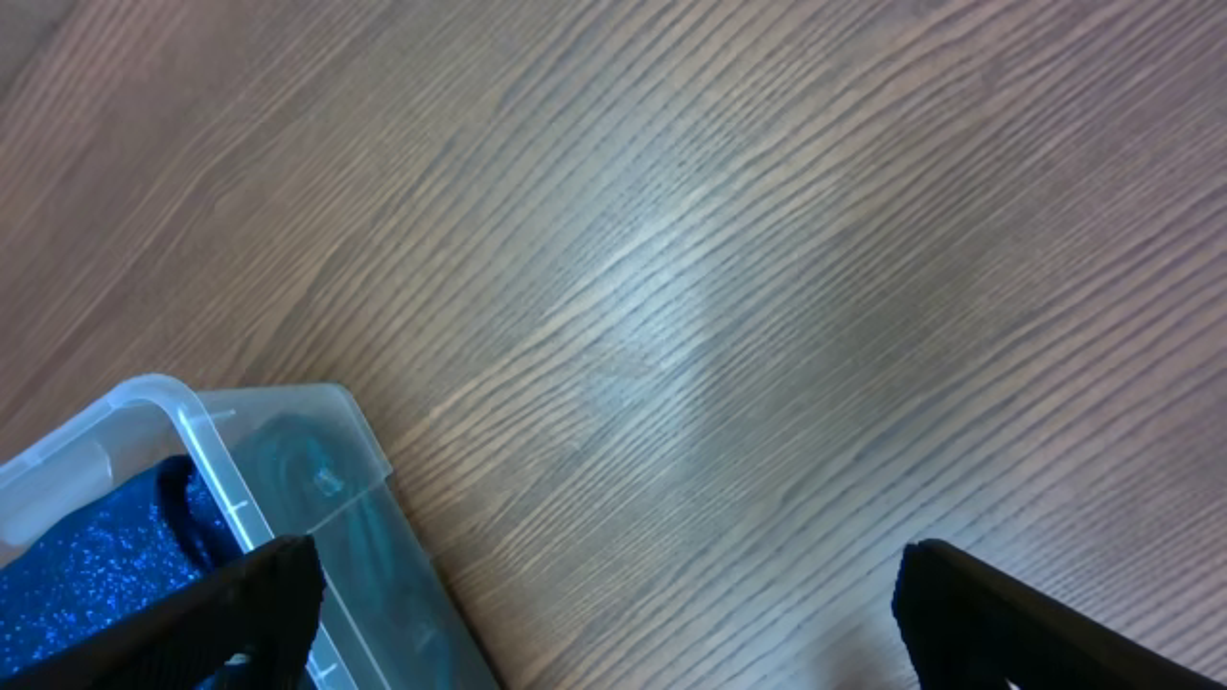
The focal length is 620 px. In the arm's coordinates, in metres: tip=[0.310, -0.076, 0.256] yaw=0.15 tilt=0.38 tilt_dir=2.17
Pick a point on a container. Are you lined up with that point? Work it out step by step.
Container: pixel (278, 443)
Spot straight below the gripper: (691, 363)
Error right in the image ~ -0.222 m
Error up in the image ~ -0.043 m
Image right, in the arm's axes = (cos(yaw), sin(yaw)) = (cos(0.15), sin(0.15)) = (0.989, 0.149)
Image up, in the arm's axes = (-sin(yaw), cos(yaw)) = (-0.149, 0.989)
Move = error right * image right + error up * image up = -0.222 * (0.989, 0.149) + (-0.043) * (-0.149, 0.989) = (-0.213, -0.076) m
New position = tip + move = (0.310, -0.076) + (-0.213, -0.076) = (0.097, -0.152) m
Distance to move = sqrt((-0.213)**2 + (-0.076)**2) = 0.226 m
Lined up (within 0.02 m)? 0.226 >= 0.02, so no
